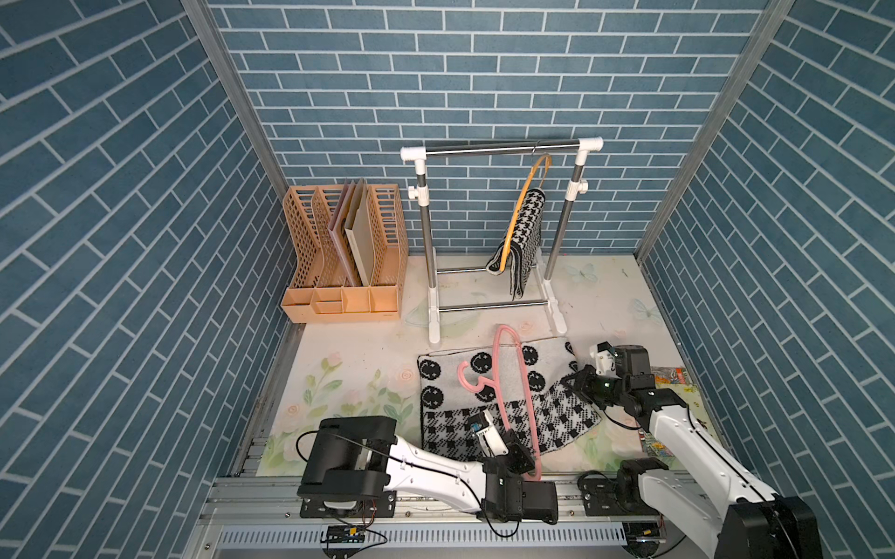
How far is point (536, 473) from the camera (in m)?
0.76
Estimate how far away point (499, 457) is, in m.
0.67
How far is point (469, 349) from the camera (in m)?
0.97
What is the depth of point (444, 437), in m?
0.82
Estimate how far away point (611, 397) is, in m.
0.72
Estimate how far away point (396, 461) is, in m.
0.43
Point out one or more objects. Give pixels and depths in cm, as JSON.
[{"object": "white steel clothes rack", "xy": [558, 320], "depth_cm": 101.2}]
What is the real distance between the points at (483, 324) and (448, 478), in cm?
58.6
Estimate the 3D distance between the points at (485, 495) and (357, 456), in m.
0.20
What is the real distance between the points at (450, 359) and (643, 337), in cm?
58.3
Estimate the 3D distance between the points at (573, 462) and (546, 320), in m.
0.40
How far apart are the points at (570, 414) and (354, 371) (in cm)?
57.6
